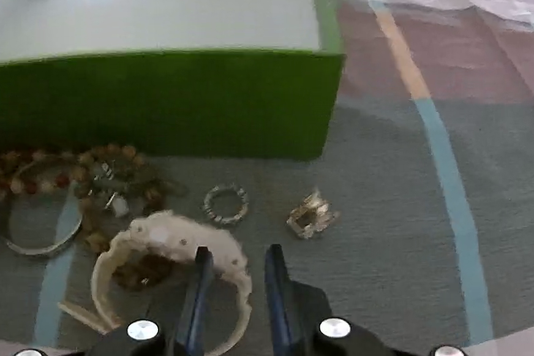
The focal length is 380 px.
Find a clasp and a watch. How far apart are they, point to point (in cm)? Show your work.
Clasp: at (312, 220), depth ≈ 17.6 cm
Watch: at (171, 272), depth ≈ 16.1 cm
Difference across the image ≈ 6.8 cm
Depth difference = 17.6 - 16.1 = 1.5 cm
Distance = sqrt(difference across the image^2 + depth difference^2) = sqrt(6.8^2 + 1.5^2) = 7.0 cm
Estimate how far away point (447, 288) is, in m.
0.160
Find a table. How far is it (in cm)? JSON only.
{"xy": [520, 144], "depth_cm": 20.8}
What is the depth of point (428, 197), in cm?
19.0
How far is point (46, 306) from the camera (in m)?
0.159
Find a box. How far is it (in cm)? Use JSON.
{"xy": [146, 95], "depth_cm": 16.7}
